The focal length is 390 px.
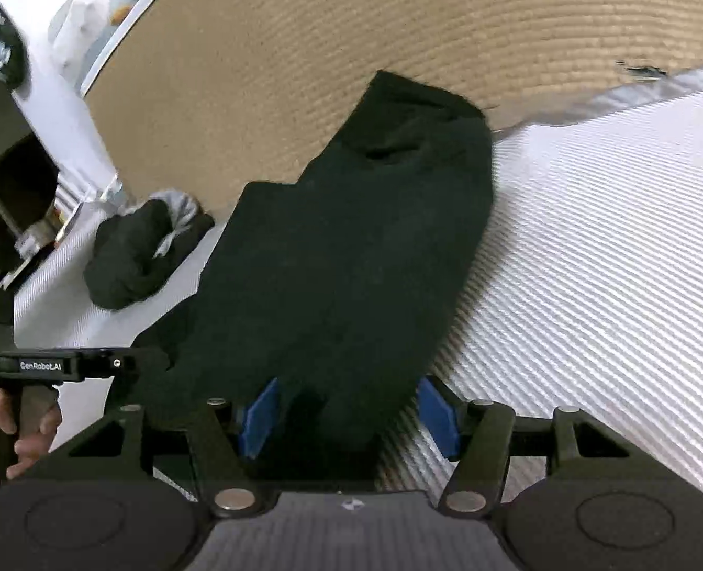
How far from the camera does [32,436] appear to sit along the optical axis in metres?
0.189

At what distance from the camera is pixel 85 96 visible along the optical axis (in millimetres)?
625

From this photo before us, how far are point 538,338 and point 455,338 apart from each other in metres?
0.046

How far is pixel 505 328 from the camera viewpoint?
0.188 metres

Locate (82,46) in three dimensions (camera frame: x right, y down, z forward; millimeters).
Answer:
(-559, -500, 555)

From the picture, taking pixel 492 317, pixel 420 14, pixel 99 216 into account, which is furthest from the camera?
pixel 99 216

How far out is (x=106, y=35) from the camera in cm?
52.9

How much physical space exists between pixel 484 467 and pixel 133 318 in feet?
2.005

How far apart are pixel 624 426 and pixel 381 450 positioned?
4.01 inches

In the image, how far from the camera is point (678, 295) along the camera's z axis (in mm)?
135

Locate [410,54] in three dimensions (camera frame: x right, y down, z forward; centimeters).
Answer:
(6.5, -25.0, 36.9)

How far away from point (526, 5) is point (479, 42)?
0.067m

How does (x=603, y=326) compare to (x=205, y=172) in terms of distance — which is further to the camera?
(x=205, y=172)

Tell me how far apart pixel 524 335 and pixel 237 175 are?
52.7 cm

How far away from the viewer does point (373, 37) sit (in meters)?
0.371

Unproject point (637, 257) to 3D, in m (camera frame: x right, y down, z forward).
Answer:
(0.150, -0.014, 0.164)

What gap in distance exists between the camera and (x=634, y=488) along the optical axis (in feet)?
0.158

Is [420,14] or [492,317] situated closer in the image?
[492,317]

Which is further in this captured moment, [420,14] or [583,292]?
[420,14]

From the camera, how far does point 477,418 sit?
0.095 m

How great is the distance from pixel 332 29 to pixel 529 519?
473 millimetres

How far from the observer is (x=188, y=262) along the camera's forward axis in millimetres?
600

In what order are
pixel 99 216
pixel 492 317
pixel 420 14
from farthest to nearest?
pixel 99 216
pixel 420 14
pixel 492 317
